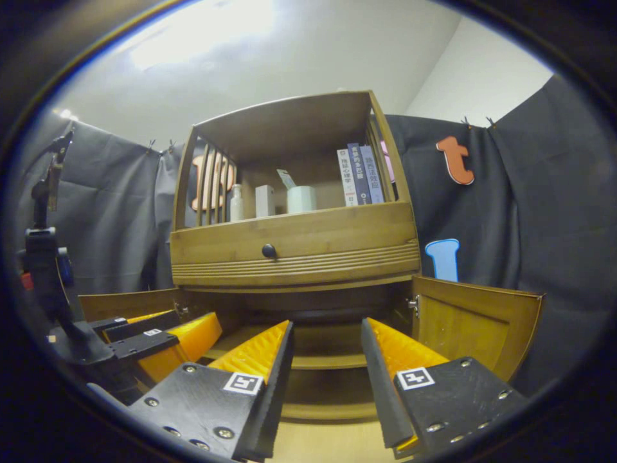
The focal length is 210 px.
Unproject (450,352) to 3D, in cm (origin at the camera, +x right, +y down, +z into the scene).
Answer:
(21.5, 21.2, 20.6)

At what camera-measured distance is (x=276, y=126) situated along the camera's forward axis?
1.944ft

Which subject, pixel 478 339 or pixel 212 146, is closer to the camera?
pixel 478 339

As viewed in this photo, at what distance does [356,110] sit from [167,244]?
3.068 ft

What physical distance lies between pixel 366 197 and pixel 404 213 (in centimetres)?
26.0

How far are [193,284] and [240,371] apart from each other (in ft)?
1.193

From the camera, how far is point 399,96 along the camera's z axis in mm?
2088

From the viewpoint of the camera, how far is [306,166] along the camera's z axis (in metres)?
0.751

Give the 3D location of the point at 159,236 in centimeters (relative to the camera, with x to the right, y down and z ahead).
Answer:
(-66.2, 1.9, 73.9)

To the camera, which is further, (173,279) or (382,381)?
(173,279)

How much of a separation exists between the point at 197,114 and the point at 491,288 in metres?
2.505

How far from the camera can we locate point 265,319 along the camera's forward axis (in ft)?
2.262

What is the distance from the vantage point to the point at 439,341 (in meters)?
0.248

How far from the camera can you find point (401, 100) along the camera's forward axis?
2.159 meters

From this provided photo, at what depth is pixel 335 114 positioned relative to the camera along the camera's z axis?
0.552 metres

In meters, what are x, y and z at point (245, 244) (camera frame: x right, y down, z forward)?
(-0.116, 0.027, 0.367)

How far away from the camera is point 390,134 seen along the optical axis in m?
0.429

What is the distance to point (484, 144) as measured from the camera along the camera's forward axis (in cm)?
71.1

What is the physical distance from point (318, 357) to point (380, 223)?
0.376 m

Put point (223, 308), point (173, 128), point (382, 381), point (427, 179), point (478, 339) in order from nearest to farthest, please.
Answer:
1. point (382, 381)
2. point (478, 339)
3. point (223, 308)
4. point (427, 179)
5. point (173, 128)

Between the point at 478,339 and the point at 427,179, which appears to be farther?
the point at 427,179

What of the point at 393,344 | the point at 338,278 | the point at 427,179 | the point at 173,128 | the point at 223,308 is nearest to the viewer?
the point at 393,344

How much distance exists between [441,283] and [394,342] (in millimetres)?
211
